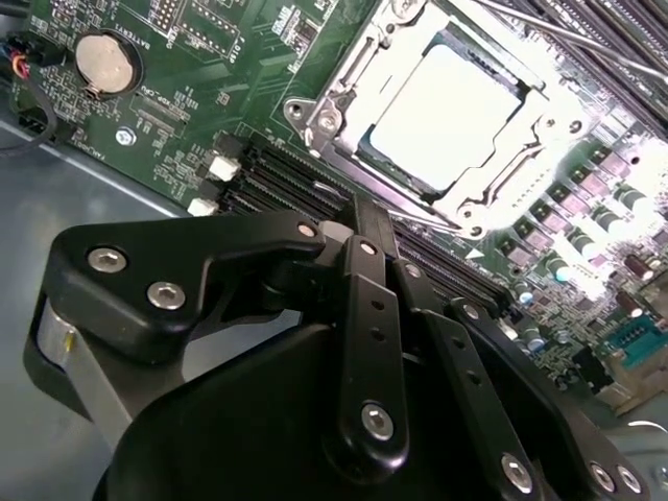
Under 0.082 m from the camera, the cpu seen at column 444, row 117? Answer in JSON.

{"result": false}

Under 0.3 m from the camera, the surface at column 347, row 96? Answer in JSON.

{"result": true}

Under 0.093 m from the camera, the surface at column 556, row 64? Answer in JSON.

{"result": false}

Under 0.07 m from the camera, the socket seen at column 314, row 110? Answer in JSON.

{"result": false}

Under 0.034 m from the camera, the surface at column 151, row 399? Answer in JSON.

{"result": false}

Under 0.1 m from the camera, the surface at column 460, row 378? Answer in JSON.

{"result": true}

